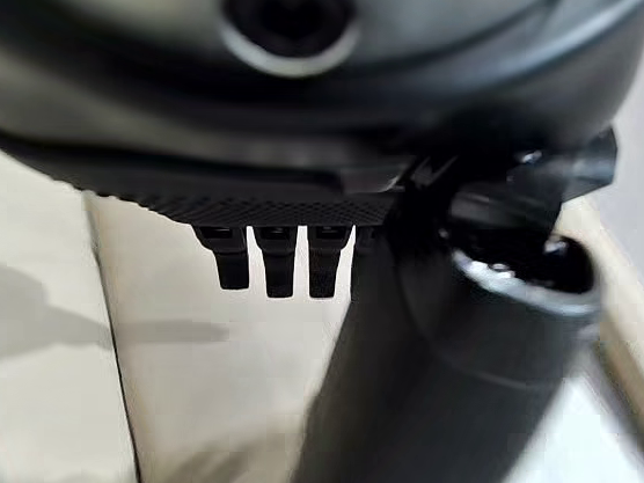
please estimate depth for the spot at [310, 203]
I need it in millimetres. About 73 millimetres.
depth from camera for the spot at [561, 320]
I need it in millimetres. About 63 millimetres.
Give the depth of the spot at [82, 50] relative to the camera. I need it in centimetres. About 5.2 centimetres.
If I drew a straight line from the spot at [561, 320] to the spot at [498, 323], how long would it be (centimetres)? About 1.0 centimetres.
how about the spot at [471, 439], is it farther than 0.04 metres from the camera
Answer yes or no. Yes.
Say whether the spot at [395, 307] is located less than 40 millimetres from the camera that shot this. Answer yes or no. No.
